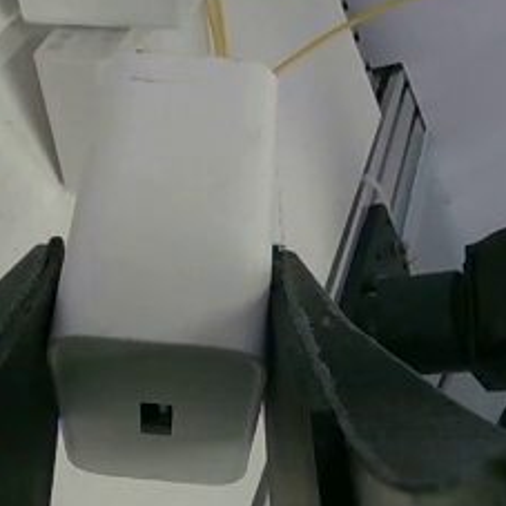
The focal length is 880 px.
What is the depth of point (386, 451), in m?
0.066
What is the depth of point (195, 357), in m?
0.117
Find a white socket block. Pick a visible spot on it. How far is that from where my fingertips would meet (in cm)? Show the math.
Where the fingertips would meet: pixel (169, 265), depth ≈ 14.9 cm
White socket block: pixel (159, 317), depth ≈ 11.7 cm
Ahead = object depth − fingertip depth = 11.7 − 14.9 = -3.2 cm
Right of the fingertips ≈ 0.0 cm
Down from the fingertips ≈ 0.3 cm
Straight-line distance = √(ahead² + right² + down²) = √((-3.2)² + 0.0² + 0.3²) = 3.2 cm
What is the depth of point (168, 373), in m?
0.121
